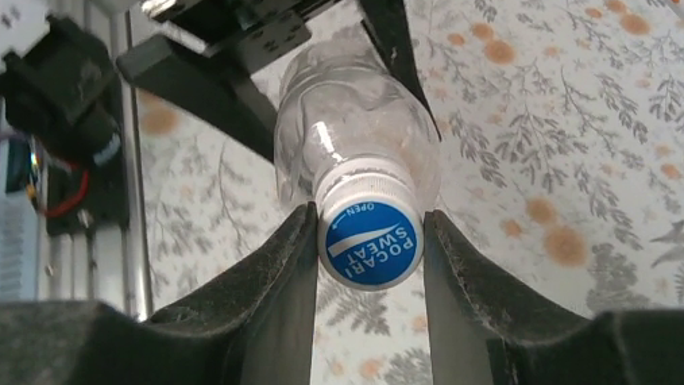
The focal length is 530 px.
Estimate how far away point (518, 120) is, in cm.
59.8
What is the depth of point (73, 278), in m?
0.47
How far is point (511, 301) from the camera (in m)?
0.08
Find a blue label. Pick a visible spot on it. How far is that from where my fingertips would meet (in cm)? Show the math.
Where the fingertips would meet: pixel (372, 219), depth ≈ 14.9 cm
Blue label: pixel (371, 243), depth ≈ 11.5 cm
Forward = object depth - fingertip depth = 11.5 - 14.9 = -3.4 cm
Right of the fingertips ≈ 0.0 cm
Down from the fingertips ≈ 0.1 cm
Total distance = sqrt(forward^2 + right^2 + down^2) = sqrt((-3.4)^2 + 0.0^2 + 0.1^2) = 3.4 cm
